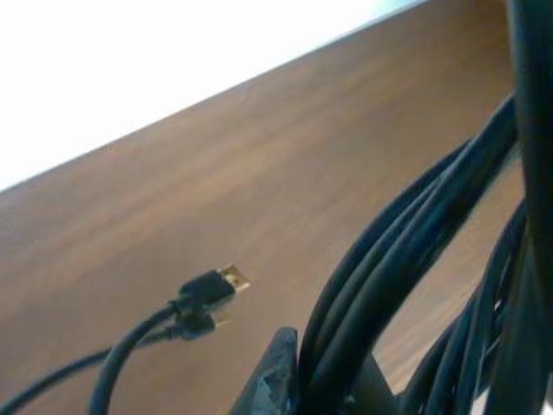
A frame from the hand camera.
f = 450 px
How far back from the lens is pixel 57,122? 50.3 cm
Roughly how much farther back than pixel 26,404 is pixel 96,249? 9.0 cm
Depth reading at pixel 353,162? 54.3 cm
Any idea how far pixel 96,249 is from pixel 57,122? 14.5 cm
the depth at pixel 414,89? 62.3 cm
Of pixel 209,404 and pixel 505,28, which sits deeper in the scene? pixel 505,28
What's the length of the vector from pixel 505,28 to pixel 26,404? 82.2 cm
